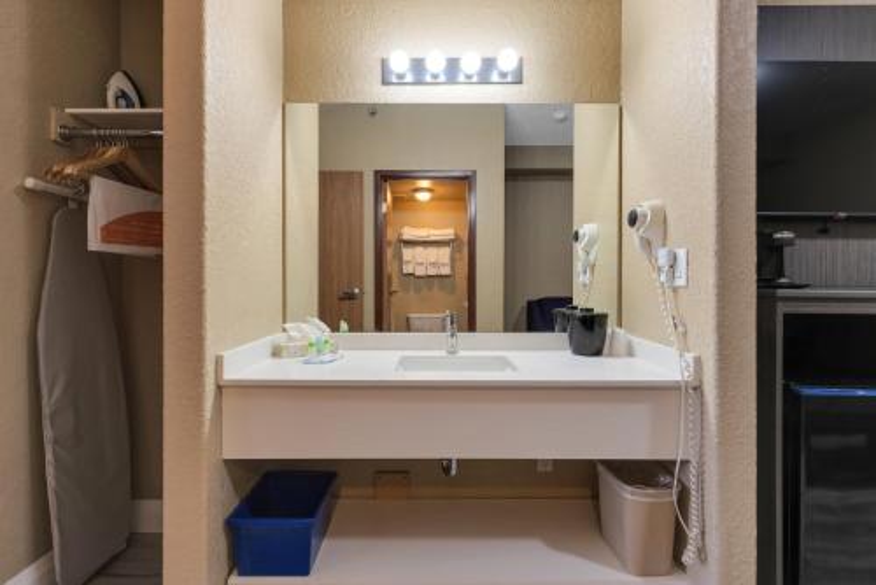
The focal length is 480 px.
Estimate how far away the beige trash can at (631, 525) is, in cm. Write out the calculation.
Edge pixels: (635, 461), (641, 576)
Actual span ≈ 36.1 cm
Span in the image = √((641 − 635)² + (576 − 461)²) = 115 px
Depth = focal length × actual span / span in the image = 480 × 36.1 / 115 = 150.7 cm
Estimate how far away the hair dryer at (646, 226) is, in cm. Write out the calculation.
Edge pixels: (651, 200), (651, 259)
Actual span ≈ 20.2 cm
Span in the image = 259 − 200 = 59 px
Depth = focal length × actual span / span in the image = 480 × 20.2 / 59 = 164.3 cm
